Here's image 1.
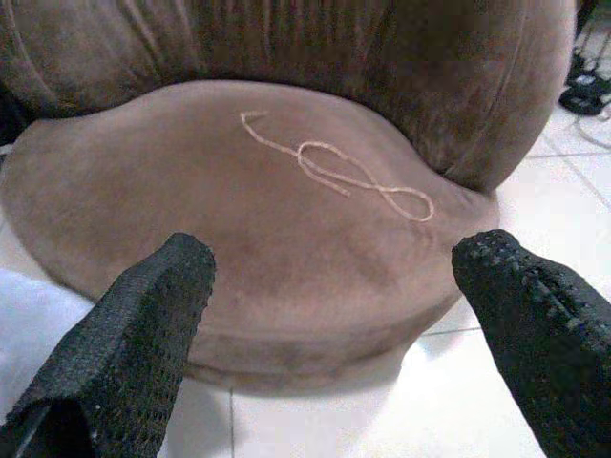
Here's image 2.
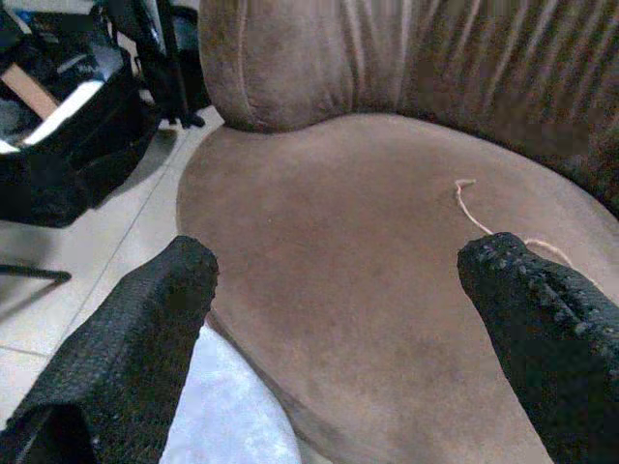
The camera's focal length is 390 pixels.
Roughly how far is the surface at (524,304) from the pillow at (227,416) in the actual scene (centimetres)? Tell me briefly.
Straight line: 34.0 cm.

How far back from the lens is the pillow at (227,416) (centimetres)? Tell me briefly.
Roughly 35.8 cm.

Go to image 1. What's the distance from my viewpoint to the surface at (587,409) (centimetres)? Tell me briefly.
Roughly 6.1 cm.

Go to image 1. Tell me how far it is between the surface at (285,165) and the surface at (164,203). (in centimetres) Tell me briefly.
They're about 17.0 cm apart.

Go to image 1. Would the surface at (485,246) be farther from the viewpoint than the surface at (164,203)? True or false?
False.

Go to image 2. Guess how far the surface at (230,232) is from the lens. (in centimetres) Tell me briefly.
Roughly 47.5 cm from the viewpoint.

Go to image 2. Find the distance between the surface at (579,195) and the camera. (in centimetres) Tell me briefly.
Estimated at 57.5 cm.

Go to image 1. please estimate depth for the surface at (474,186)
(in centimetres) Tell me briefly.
Roughly 58.6 cm.

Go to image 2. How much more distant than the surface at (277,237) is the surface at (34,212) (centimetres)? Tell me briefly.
I'd say 44.8 cm.

